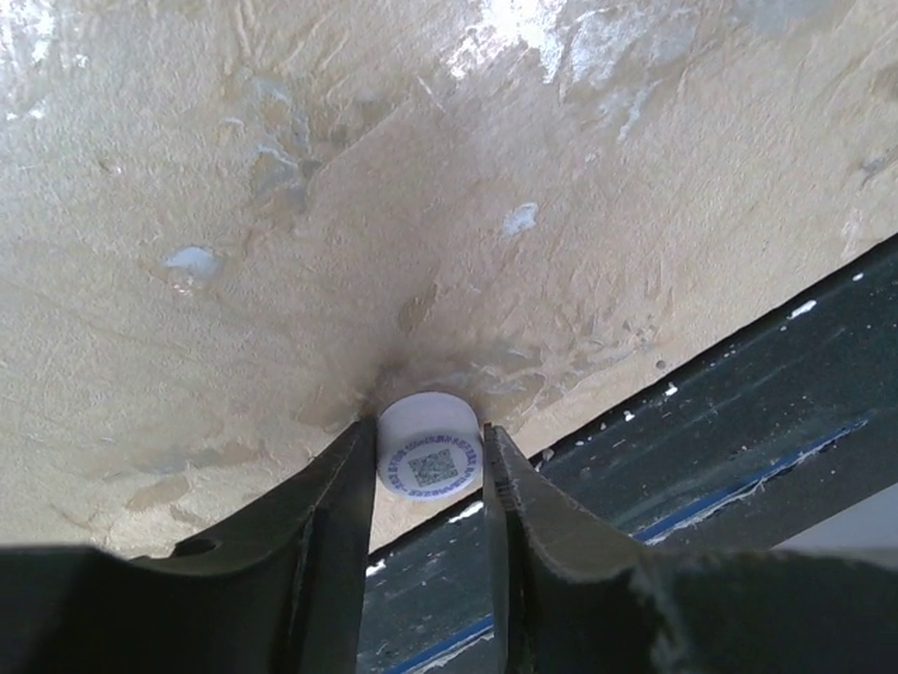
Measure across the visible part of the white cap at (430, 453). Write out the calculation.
Actual span ≈ 3.0 cm
Edge pixels: (430, 392), (430, 499)
Span in the image = 499 − 392 = 107 px
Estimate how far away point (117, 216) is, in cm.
10.5
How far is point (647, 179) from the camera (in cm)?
12.3
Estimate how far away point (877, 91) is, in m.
0.122
